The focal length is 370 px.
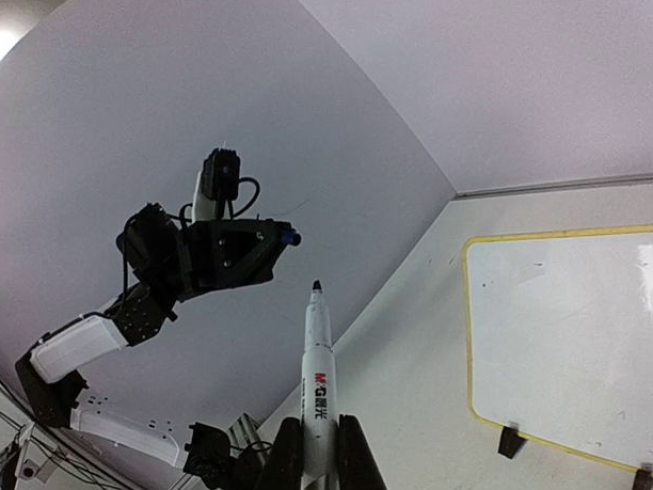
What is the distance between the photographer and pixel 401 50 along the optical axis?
2.242 ft

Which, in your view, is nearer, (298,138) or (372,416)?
(372,416)

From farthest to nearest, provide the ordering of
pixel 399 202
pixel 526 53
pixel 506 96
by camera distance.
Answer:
pixel 399 202 → pixel 506 96 → pixel 526 53

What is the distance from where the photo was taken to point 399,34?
65.2 centimetres

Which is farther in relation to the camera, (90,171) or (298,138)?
(298,138)

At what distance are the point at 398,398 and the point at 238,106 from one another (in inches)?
24.75

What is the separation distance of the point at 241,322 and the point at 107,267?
292mm

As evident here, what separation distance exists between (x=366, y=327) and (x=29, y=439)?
804 mm

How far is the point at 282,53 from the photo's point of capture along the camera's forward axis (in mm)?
746

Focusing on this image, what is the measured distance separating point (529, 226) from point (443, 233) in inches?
9.22

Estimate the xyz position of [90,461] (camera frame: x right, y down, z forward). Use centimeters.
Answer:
(-49.7, 45.8, 57.1)

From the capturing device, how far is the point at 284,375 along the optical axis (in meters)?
0.756

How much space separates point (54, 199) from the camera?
573 millimetres

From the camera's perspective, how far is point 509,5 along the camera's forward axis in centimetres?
44.1

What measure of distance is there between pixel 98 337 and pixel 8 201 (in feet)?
1.360

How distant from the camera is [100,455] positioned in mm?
602

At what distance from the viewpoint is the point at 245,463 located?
568 mm

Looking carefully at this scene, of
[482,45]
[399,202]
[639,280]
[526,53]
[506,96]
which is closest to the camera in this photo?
[639,280]

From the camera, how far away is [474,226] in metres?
0.729

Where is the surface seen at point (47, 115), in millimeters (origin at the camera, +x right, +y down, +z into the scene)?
(-556, -258, 556)

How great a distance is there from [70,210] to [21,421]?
0.464 m

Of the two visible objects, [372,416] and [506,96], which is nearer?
[372,416]

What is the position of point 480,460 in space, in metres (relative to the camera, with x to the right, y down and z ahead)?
(0.177, 0.247, 0.347)
